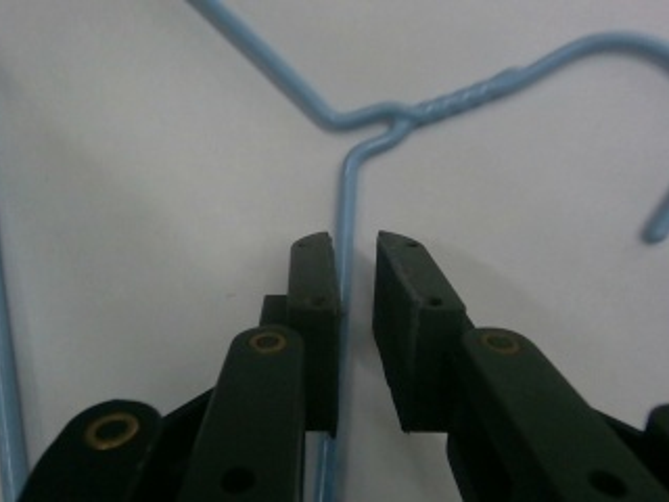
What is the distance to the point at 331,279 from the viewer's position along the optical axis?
82 mm

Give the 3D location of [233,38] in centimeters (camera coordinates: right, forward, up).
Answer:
(-3.1, 13.8, 6.5)

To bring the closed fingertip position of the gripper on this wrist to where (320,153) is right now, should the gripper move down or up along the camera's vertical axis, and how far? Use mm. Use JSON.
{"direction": "up", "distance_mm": 34}

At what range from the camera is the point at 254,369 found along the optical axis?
63 mm

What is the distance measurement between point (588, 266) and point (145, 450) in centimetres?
11.1

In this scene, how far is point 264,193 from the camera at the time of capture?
0.408 ft

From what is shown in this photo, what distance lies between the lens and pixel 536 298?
0.117 metres

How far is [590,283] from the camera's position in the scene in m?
0.118

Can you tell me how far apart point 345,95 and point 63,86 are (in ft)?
0.282

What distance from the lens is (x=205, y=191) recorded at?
12.5 cm

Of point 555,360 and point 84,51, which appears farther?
point 84,51

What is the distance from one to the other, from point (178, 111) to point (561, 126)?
10.9 centimetres

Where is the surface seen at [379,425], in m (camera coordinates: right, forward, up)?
(0.011, 0.109, -0.042)

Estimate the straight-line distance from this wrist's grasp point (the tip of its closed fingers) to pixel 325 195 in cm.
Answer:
2.5

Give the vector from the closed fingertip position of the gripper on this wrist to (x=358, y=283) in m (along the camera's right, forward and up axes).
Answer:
(0.003, 0.005, -0.002)

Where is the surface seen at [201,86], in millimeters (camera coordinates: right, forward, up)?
(-40, 134, 49)

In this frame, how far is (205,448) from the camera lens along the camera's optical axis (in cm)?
4.9

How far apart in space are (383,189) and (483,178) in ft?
0.090

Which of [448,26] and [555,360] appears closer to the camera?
[555,360]

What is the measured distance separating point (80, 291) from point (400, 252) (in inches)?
3.36

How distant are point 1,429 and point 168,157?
0.267 feet

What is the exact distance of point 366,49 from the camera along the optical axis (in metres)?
0.137

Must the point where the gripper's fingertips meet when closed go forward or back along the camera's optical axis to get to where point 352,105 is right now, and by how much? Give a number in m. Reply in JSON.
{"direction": "forward", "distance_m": 0.019}

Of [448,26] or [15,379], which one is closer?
[15,379]

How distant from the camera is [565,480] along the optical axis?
4.7 cm
